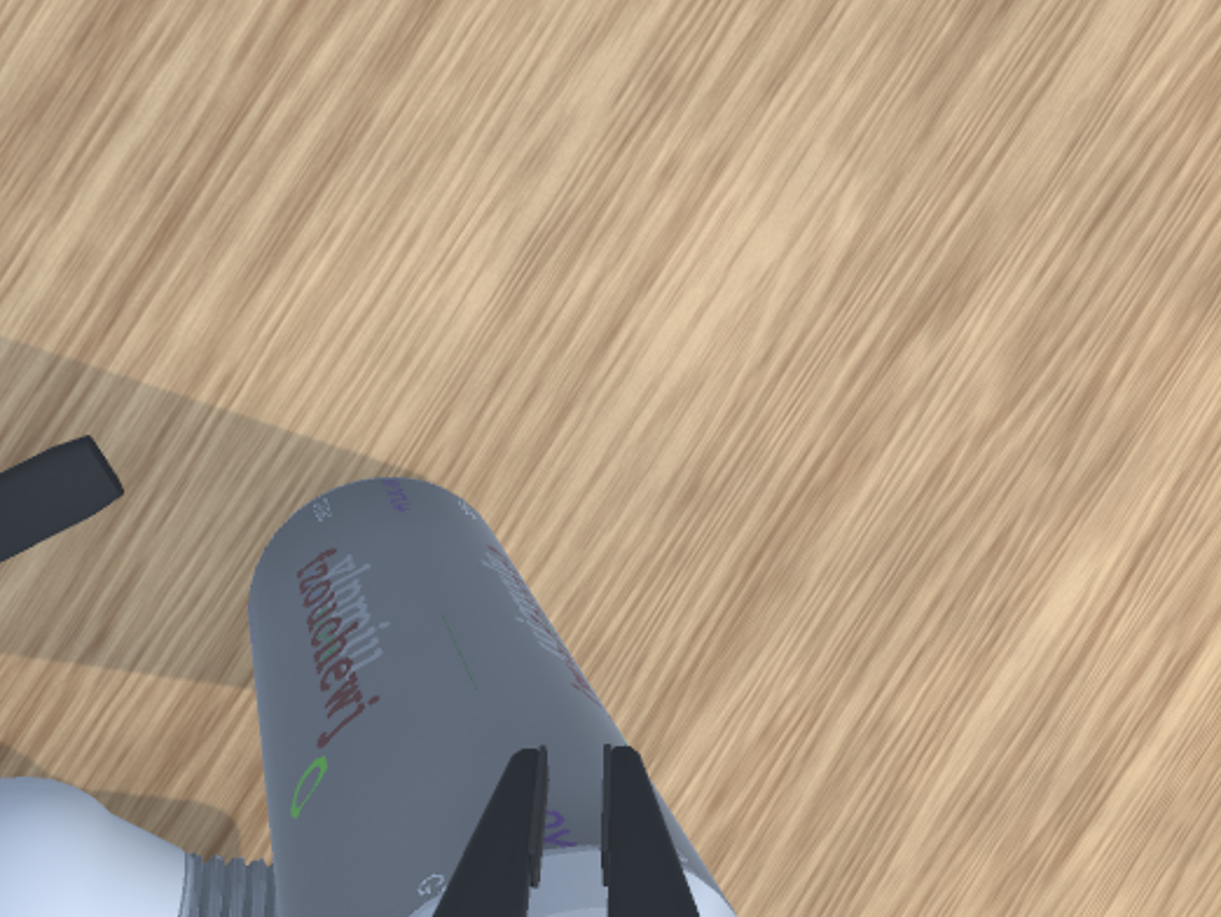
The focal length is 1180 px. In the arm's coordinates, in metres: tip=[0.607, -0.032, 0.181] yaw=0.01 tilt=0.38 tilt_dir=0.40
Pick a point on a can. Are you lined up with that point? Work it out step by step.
Can: at (417, 709)
Spot straight below the gripper: (402, 443)
Error right in the image ≈ -0.014 m
Error up in the image ≈ -0.006 m
Image right, in the arm's axes = (cos(yaw), sin(yaw)) = (cos(0.01), sin(0.01)) = (1.000, 0.010)
Image up, in the arm's axes = (-sin(yaw), cos(yaw)) = (-0.010, 1.000)
Move = error right × image right + error up × image up = -0.014 × (1.000, 0.010) + (-0.006) × (-0.010, 1.000) = (-0.014, -0.006) m
New position = tip + move = (0.607, -0.032) + (-0.014, -0.006) = (0.593, -0.038) m
Distance to move = √((-0.014)² + (-0.006)²) = 0.015 m
Lined up (within 0.02 m)? 0.015 < 0.02, so yes
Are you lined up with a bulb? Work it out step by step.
Bulb: at (57, 862)
Spot straight below the gripper: (402, 443)
Error right in the image ≈ -0.071 m
Error up in the image ≈ -0.055 m
Image right, in the arm's axes = (cos(yaw), sin(yaw)) = (cos(0.01), sin(0.01)) = (1.000, 0.010)
Image up, in the arm's axes = (-sin(yaw), cos(yaw)) = (-0.010, 1.000)
Move = error right × image right + error up × image up = -0.071 × (1.000, 0.010) + (-0.055) × (-0.010, 1.000) = (-0.070, -0.056) m
New position = tip + move = (0.607, -0.032) + (-0.070, -0.056) = (0.537, -0.088) m
Distance to move = √((-0.070)² + (-0.056)²) = 0.090 m
Lined up (within 0.02 m)? 0.090 ≥ 0.02, so no
